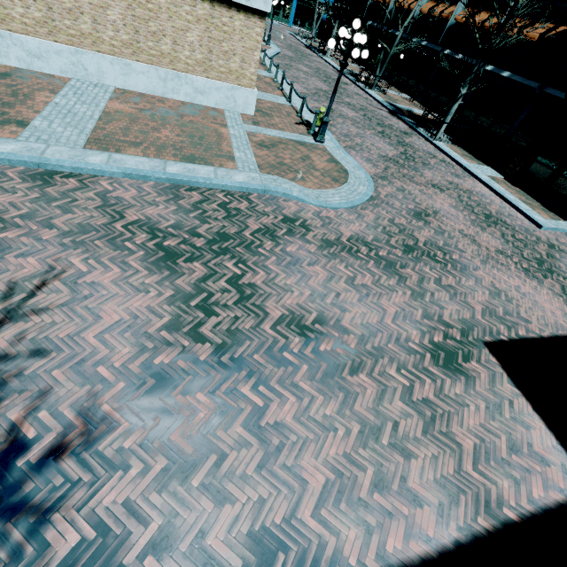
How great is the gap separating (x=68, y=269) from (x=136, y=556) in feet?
13.0

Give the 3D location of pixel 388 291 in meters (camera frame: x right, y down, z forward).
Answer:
(2.31, 0.17, 6.24)

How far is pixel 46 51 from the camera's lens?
8969 millimetres

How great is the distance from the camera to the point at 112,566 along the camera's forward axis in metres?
2.57

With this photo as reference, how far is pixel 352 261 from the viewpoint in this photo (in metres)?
6.64

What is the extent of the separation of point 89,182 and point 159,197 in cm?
147

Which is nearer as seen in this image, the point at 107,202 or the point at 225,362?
the point at 225,362

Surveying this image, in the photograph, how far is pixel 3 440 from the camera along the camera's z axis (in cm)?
296

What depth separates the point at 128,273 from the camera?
482 cm

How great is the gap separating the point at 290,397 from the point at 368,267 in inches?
149

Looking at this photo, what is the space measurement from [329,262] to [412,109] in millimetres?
21852

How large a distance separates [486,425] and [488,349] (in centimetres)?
179

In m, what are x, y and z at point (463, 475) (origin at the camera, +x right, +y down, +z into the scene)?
(2.49, 2.65, 3.92)

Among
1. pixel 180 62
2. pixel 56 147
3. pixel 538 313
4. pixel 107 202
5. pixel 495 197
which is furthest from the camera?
pixel 495 197

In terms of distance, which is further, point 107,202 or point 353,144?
point 353,144

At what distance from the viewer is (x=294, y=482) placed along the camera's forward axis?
11.0ft

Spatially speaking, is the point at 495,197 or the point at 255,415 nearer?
the point at 255,415

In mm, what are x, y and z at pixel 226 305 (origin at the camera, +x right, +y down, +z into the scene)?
(-983, 374, 4879)

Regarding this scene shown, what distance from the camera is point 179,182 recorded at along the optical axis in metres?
7.02

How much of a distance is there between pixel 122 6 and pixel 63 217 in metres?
8.02

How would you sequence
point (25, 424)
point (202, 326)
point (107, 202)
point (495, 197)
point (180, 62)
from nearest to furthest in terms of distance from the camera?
point (25, 424), point (202, 326), point (107, 202), point (180, 62), point (495, 197)

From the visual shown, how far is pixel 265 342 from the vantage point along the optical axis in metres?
4.57

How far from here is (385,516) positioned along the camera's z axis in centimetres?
336
